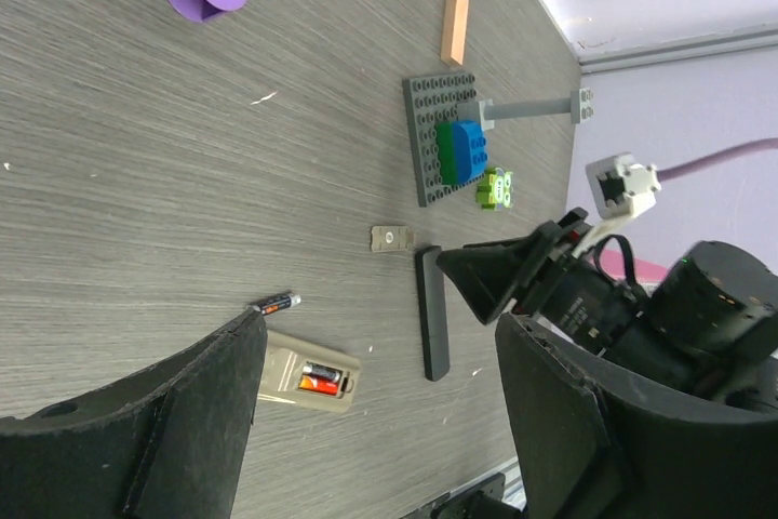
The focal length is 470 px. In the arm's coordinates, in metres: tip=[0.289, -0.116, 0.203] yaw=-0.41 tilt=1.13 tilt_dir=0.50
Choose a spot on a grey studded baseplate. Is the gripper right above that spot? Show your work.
Grey studded baseplate: at (433, 92)
Where the gripper would land: (123, 277)
Error right in the image ≈ 0.300 m
Error up in the image ≈ 0.164 m
Image right, in the arm's axes = (cos(yaw), sin(yaw)) = (cos(-0.41), sin(-0.41)) = (0.917, -0.399)
Image up, in the arm's axes = (-sin(yaw), cos(yaw)) = (0.399, 0.917)
Move = error right × image right + error up × image up = 0.300 × (0.917, -0.399) + 0.164 × (0.399, 0.917) = (0.341, 0.031) m
New position = tip + move = (0.289, -0.116) + (0.341, 0.031) = (0.630, -0.085) m
Distance to move = √(0.341² + 0.031²) = 0.342 m
Lined up (within 0.02 m)? 0.342 ≥ 0.02, so no
